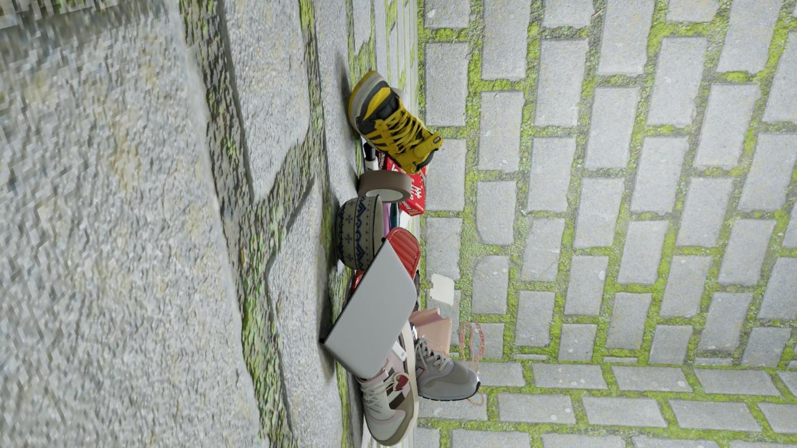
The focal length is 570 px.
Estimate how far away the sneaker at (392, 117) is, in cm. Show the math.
Edge pixels: (353, 88), (428, 163)
Real size parallel to the image plane ≈ 17.3 cm
Apparent size = √((428 − 353)² + (163 − 88)²) = 106 px
Depth = focal length × real size / apparent size = 570 × 17.3 / 106 = 93.0 cm
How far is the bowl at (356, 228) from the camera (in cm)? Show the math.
Edge pixels: (358, 196), (364, 271)
Real size parallel to the image plane ≈ 10.8 cm
Apparent size = √((364 − 358)² + (271 − 196)²) = 75 px
Depth = focal length × real size / apparent size = 570 × 10.8 / 75 = 82.1 cm
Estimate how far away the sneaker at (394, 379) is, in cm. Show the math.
Edge pixels: (406, 322), (385, 445)
Real size parallel to the image plane ≈ 22.5 cm
Apparent size = √((406 − 385)² + (445 − 322)²) = 125 px
Depth = focal length × real size / apparent size = 570 × 22.5 / 125 = 102.6 cm
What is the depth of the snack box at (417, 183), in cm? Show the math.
Edge pixels: (378, 150), (410, 216)
Real size parallel to the image plane ≈ 16.1 cm
Apparent size = √((410 − 378)² + (216 − 150)²) = 73 px
Depth = focal length × real size / apparent size = 570 × 16.1 / 73 = 125.7 cm
